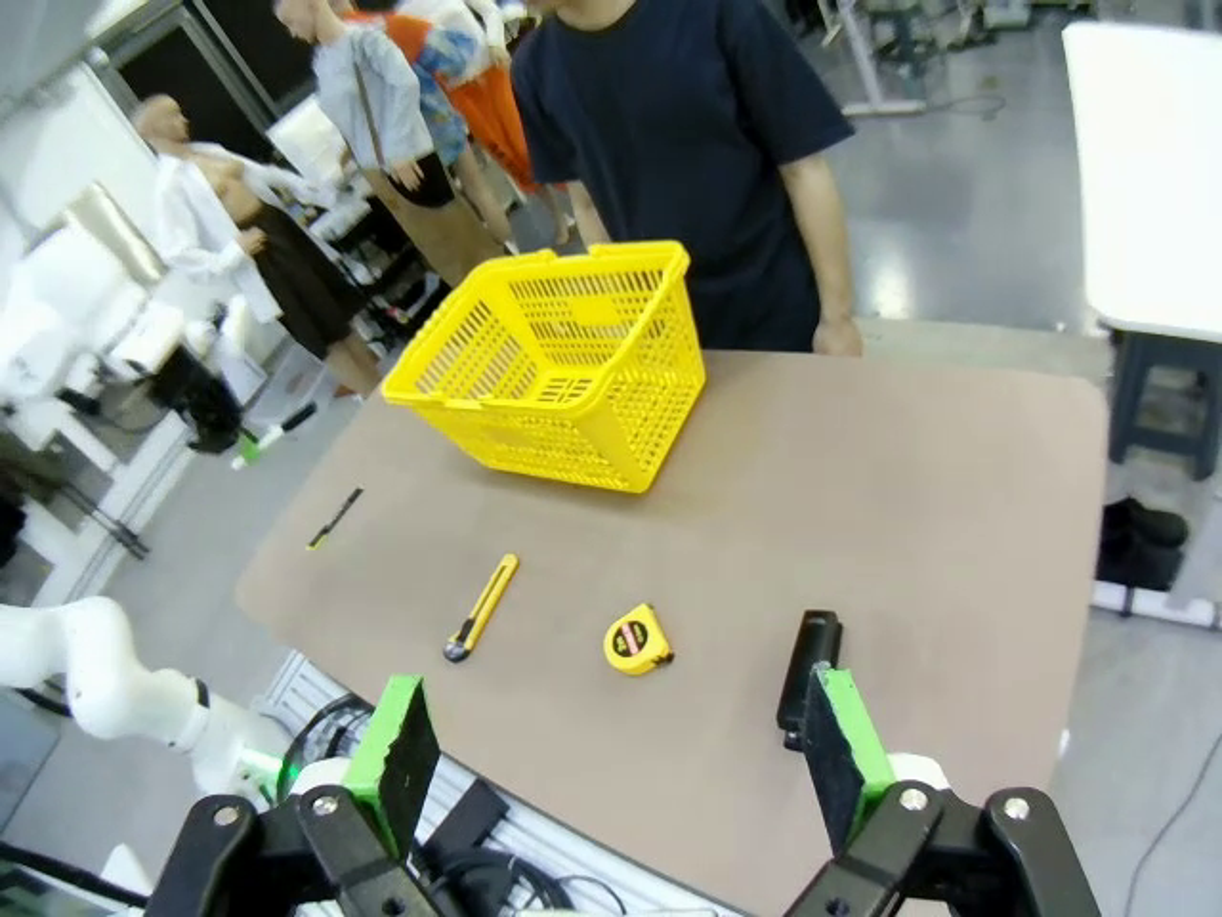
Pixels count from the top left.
For my lab report, what is the width of the tape measure?
A. 0.021 m
B. 0.060 m
C. 0.013 m
D. 0.036 m
-> B. 0.060 m
Would a ruler show the yellow basket as wider than 0.85 m?
A. Yes
B. No
-> B. No
please estimate depth for the tape measure
A. 0.650 m
B. 0.356 m
-> A. 0.650 m
What's the distance from my viewpoint to the yellow basket?
A. 1.002 m
B. 0.706 m
-> A. 1.002 m
